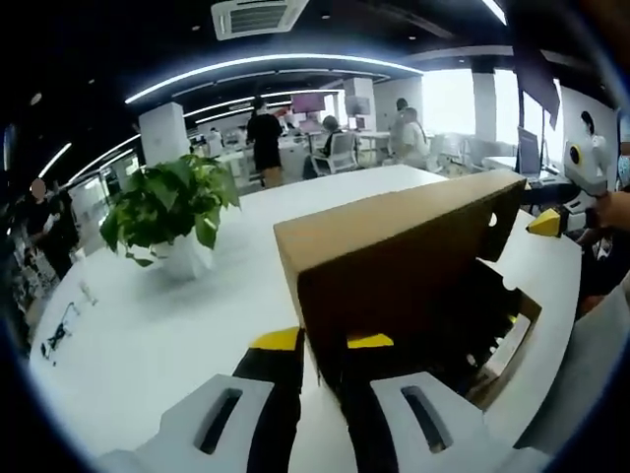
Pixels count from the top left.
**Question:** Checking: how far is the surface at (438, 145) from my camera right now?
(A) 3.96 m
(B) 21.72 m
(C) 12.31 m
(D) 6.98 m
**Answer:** A

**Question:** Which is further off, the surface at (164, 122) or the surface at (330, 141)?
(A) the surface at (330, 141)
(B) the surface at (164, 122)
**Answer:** B

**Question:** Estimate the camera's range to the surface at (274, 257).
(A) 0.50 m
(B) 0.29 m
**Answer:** A

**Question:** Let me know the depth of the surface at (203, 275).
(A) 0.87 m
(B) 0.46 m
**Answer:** B

